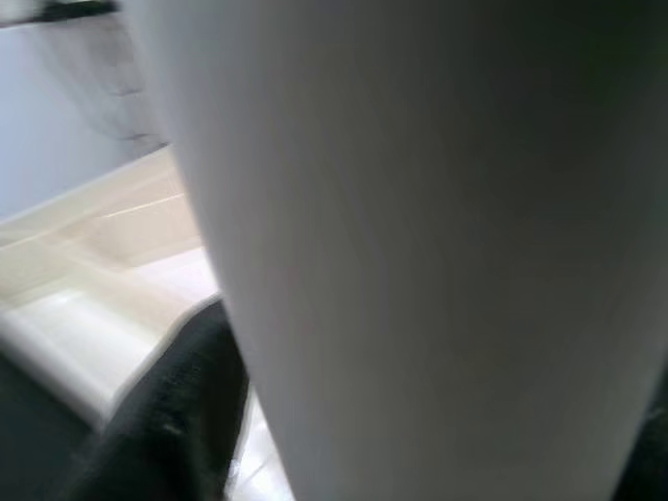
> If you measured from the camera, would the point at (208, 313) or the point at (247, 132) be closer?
point at (247, 132)
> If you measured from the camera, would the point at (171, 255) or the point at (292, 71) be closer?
point at (292, 71)
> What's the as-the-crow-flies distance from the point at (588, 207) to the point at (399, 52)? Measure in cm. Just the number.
2.6
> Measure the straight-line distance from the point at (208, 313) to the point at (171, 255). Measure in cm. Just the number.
25.5
